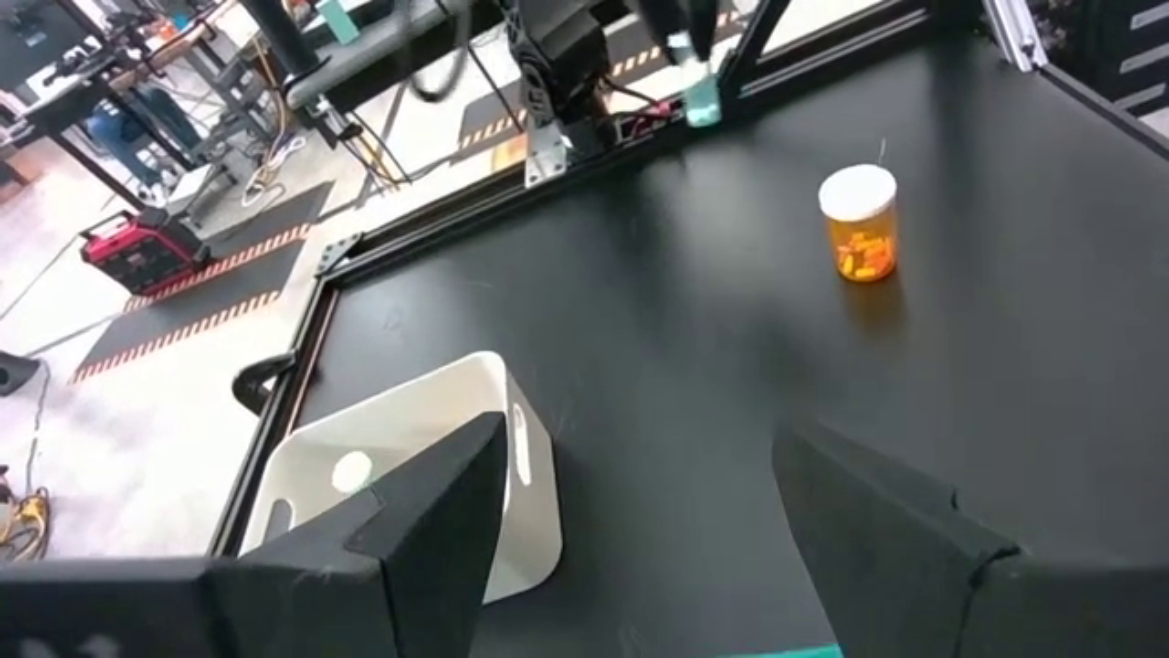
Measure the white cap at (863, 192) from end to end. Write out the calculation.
Real size: about 4.5 cm
Endpoints: (819, 192), (895, 192)
Size in pixels = 895 - 819 = 76 px
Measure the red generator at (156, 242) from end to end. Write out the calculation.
Real size: about 49.0 cm
Endpoints: (102, 270), (187, 227)
Size in pixels = sqrt((187 - 102)^2 + (270 - 227)^2) = 95 px
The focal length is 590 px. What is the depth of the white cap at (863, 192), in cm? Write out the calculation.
Distance = focal length * real size / size in pixels = 590 * 4.5 / 76 = 34.9 cm
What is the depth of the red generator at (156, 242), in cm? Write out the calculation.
Distance = focal length * real size / size in pixels = 590 * 49.0 / 95 = 304.3 cm
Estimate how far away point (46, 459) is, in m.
2.58
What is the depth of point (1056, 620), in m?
0.05
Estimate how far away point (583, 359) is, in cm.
48.0
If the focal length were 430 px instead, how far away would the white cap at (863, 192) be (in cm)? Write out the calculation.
Distance = focal length * real size / size in pixels = 430 * 4.5 / 76 = 25.5 cm
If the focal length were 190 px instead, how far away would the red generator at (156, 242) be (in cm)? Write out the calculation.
Distance = focal length * real size / size in pixels = 190 * 49.0 / 95 = 98.0 cm
